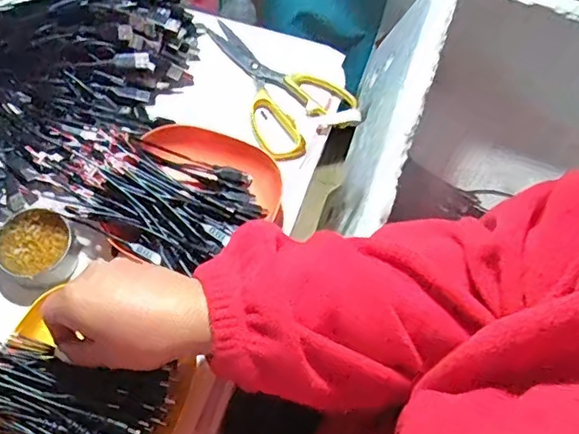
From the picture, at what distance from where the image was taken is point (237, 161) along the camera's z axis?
478 millimetres

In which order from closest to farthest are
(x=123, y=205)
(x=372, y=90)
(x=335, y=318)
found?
1. (x=335, y=318)
2. (x=123, y=205)
3. (x=372, y=90)

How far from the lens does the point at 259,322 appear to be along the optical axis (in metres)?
0.299

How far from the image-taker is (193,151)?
47.8 cm

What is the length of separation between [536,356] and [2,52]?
50.2 cm

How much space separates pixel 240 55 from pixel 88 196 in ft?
0.755

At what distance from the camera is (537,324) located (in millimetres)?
257

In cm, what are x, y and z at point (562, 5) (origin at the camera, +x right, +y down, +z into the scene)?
(27.4, -21.3, 62.7)

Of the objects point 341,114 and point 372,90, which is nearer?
point 341,114

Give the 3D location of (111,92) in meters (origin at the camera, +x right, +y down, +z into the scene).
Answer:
(-0.165, -0.115, 0.491)

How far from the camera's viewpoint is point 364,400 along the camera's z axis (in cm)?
33.5

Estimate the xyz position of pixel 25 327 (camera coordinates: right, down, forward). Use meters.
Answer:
(-0.210, 0.087, 0.397)

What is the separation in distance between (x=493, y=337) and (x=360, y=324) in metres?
0.076

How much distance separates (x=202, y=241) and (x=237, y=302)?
0.383ft

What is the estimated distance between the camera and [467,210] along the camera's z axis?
735mm

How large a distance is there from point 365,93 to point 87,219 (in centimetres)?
48.4

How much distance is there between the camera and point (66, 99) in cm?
48.0

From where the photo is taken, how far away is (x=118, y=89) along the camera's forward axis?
493 mm

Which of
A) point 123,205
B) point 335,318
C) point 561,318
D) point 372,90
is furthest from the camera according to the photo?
point 372,90

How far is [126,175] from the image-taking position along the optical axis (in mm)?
433

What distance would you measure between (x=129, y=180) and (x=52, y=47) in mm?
172

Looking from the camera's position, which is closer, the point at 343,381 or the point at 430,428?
the point at 430,428

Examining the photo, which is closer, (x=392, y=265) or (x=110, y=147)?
(x=392, y=265)
